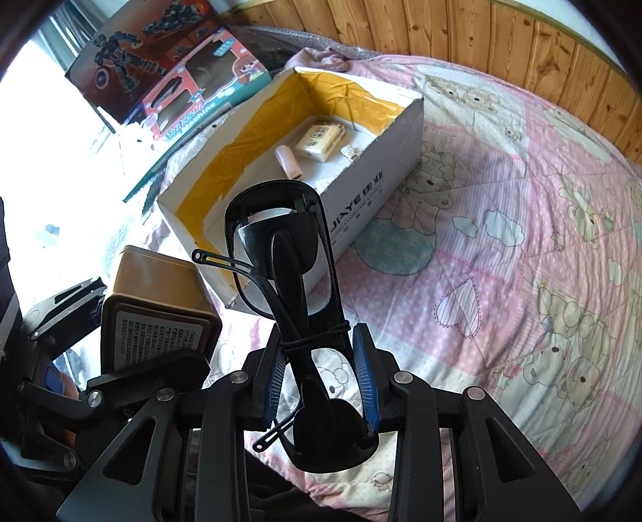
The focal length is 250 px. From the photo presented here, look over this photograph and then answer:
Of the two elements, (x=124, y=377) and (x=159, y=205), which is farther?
(x=159, y=205)

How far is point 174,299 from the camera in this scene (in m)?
0.08

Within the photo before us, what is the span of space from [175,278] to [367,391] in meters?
0.08

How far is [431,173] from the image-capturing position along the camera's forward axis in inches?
12.27

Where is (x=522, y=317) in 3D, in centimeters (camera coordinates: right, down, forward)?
(24.7, 6.3, 21.9)

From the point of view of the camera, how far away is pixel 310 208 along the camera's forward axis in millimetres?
118

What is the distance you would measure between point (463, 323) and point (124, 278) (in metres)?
0.30

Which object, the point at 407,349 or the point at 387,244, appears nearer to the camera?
the point at 407,349

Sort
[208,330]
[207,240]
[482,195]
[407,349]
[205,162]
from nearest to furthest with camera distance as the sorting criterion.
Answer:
[208,330]
[407,349]
[482,195]
[205,162]
[207,240]

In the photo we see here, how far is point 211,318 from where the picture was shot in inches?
3.25

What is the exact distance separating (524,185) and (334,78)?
1.058 feet

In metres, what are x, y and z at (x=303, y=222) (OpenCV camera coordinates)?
(-0.006, -0.019, 0.108)

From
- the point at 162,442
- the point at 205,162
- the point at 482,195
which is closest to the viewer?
the point at 162,442

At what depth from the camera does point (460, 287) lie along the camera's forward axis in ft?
0.85

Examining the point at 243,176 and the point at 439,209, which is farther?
the point at 243,176

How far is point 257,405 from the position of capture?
6.8 centimetres

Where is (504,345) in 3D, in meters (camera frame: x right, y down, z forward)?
(0.218, 0.093, 0.218)

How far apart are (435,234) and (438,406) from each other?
0.854ft

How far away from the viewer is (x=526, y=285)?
9.02 inches

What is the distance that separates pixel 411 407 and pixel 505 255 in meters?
0.29

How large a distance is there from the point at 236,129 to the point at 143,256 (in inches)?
12.35

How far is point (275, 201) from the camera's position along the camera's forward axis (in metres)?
0.11

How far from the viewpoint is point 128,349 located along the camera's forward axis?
0.213 ft
